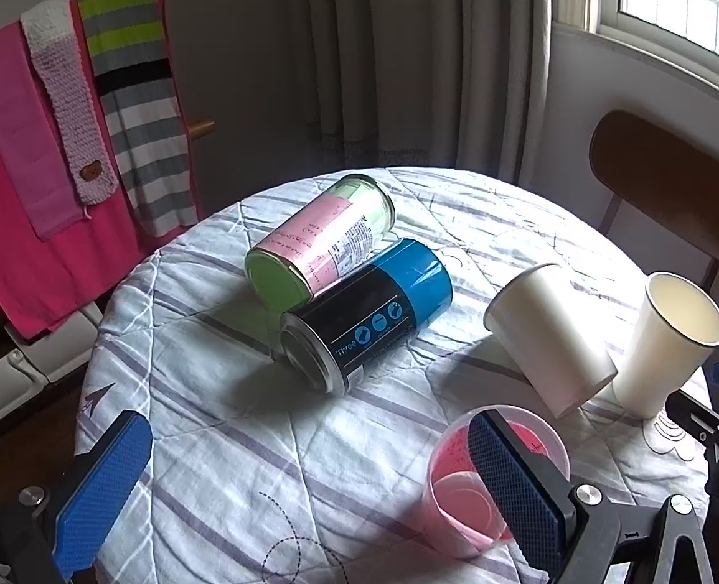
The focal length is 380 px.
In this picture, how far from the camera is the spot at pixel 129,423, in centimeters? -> Roughly 8.8 cm
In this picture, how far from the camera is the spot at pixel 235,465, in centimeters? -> Roughly 20.8 cm
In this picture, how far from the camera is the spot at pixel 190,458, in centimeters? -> Roughly 20.7 cm
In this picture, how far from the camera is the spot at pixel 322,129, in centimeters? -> Roughly 123.1 cm
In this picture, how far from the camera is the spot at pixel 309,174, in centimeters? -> Roughly 147.5 cm
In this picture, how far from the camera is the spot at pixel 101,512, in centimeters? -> Roughly 6.5 cm
